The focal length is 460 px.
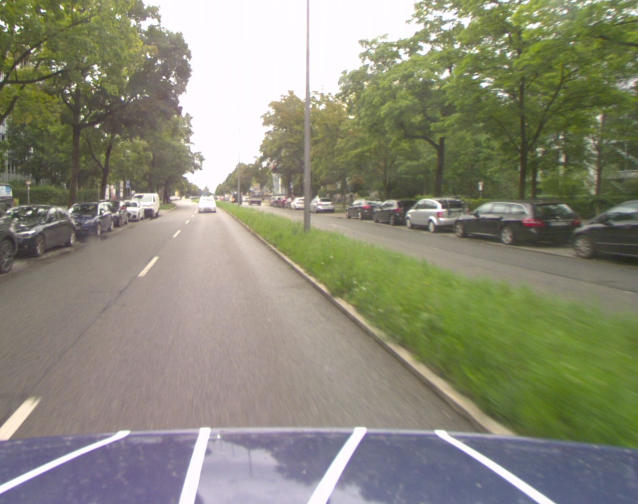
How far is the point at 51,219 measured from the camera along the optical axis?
12894 mm

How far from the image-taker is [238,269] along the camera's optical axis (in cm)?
1017

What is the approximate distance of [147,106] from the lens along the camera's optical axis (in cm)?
2044

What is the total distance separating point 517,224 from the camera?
16.5 m

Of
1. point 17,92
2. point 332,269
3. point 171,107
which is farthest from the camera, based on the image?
point 171,107

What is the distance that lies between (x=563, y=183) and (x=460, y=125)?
16680mm

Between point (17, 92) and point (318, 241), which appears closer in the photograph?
point (318, 241)

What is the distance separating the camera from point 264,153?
71155 mm

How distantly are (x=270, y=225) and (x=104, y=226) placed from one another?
23.9 ft

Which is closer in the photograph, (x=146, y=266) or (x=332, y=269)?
(x=332, y=269)

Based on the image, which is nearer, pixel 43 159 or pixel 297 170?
pixel 43 159

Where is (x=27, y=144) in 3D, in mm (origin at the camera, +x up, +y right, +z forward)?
(12114, -33480, 45721)

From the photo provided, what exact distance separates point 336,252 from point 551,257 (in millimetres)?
7516

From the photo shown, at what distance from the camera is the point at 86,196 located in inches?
2331

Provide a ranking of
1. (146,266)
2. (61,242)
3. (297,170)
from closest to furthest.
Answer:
(146,266), (61,242), (297,170)

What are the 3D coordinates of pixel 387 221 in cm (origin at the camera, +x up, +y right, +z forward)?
(178, 347, 2759)

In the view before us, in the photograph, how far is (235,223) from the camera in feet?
85.1

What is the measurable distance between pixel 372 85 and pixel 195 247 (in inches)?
678

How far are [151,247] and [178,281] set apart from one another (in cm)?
619

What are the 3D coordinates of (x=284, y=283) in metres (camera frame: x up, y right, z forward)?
(-0.57, -0.72, 8.72)

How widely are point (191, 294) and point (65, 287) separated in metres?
2.63

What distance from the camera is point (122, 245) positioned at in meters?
14.9

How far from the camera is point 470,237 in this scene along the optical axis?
20.7 metres
